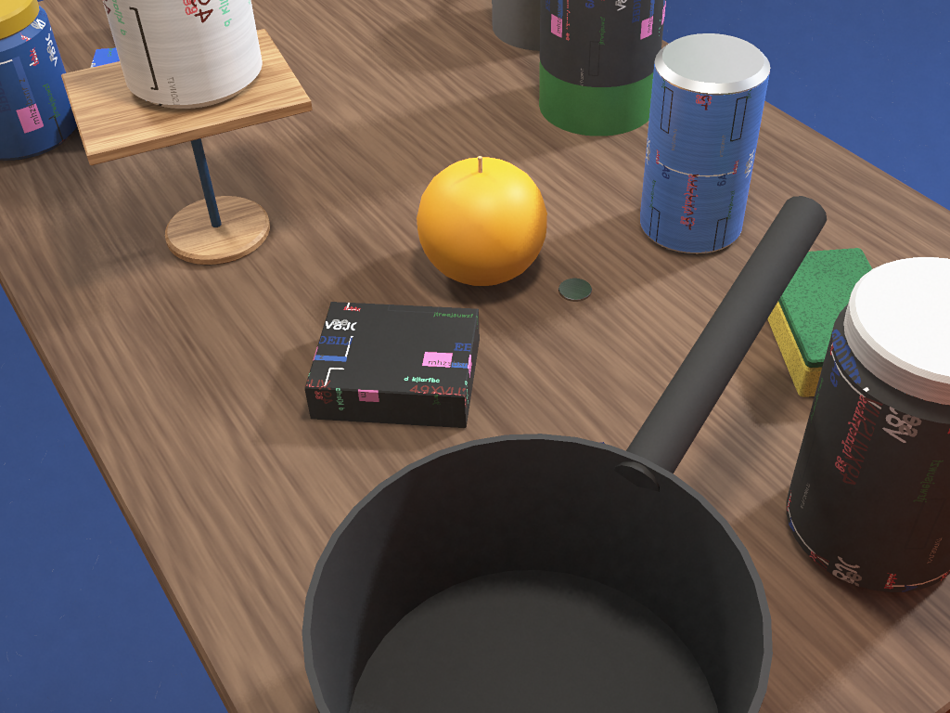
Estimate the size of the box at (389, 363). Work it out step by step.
Actual size: about 8.8 cm
Endpoints: (313, 359), (474, 368)
Apparent size = sqrt((474 - 313)^2 + (368 - 359)^2) = 161 px
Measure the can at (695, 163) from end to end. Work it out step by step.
Actual size: about 13.3 cm
Endpoints: (681, 253), (717, 34)
Apparent size = sqrt((717 - 681)^2 + (253 - 34)^2) = 222 px
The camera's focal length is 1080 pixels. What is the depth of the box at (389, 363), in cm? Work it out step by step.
Distance = focal length * actual size / apparent size = 1080 * 8.8 / 161 = 59.0 cm
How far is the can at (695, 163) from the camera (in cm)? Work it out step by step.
Distance = focal length * actual size / apparent size = 1080 * 13.3 / 222 = 64.7 cm
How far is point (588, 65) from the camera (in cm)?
75.1
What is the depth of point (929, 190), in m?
2.315
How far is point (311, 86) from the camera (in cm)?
85.2
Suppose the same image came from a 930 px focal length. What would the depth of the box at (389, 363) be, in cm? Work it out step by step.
Distance = focal length * actual size / apparent size = 930 * 8.8 / 161 = 50.8 cm
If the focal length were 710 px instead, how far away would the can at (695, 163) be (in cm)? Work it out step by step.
Distance = focal length * actual size / apparent size = 710 * 13.3 / 222 = 42.5 cm
